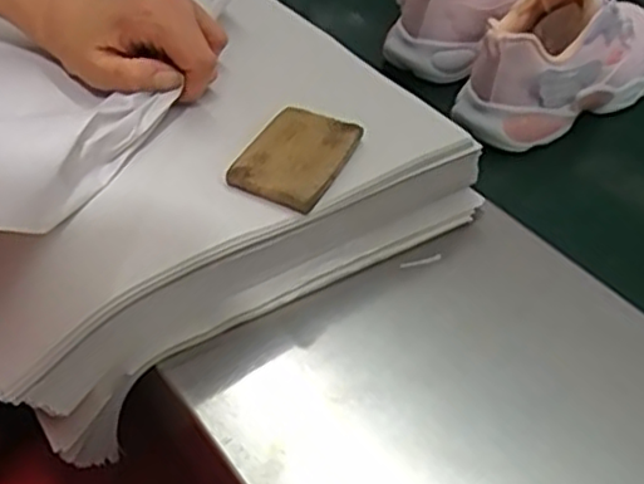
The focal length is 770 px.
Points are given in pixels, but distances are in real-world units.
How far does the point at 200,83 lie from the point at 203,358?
6.31 inches

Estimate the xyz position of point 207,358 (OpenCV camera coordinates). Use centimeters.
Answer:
(-5.8, 5.9, 39.1)

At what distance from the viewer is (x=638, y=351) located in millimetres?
446

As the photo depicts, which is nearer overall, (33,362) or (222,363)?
(33,362)

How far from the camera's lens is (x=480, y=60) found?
561 millimetres

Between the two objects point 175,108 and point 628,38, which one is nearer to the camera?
point 175,108

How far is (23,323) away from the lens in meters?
0.352

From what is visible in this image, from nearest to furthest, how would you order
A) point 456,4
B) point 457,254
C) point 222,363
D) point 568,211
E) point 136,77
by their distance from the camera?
point 222,363 < point 136,77 < point 457,254 < point 456,4 < point 568,211

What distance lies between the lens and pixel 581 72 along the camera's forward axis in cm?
56.9

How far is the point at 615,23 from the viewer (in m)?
0.590

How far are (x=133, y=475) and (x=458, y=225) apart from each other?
0.827ft

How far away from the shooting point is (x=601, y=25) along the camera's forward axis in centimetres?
56.4

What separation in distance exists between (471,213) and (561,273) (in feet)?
0.205

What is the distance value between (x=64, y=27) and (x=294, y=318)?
22.1 centimetres

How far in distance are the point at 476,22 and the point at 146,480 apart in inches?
16.70

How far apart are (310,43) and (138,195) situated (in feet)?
0.656

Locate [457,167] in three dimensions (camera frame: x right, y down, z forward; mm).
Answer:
(80, -44, 464)

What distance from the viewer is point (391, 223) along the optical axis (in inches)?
17.35

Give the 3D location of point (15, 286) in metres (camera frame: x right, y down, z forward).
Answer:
(-0.147, 0.021, 0.365)

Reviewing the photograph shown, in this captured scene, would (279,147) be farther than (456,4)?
No

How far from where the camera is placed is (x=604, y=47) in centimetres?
58.4

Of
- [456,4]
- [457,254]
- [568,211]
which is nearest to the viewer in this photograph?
[457,254]

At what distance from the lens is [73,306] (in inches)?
13.84
